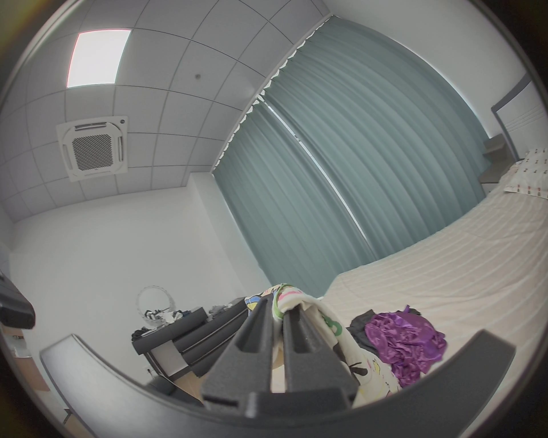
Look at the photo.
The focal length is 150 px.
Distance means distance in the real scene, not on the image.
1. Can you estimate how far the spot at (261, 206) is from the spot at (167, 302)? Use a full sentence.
The distance separating the spot at (167, 302) and the spot at (261, 206) is roughly 1.90 m.
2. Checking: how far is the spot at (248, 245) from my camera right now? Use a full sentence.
The spot at (248, 245) sits 2.48 m from the camera.
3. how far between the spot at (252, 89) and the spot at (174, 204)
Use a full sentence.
The spot at (174, 204) lies at a distance from the spot at (252, 89) of about 2.27 m.
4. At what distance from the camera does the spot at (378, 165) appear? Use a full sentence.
Looking through the camera, the spot at (378, 165) is about 1.12 m away.
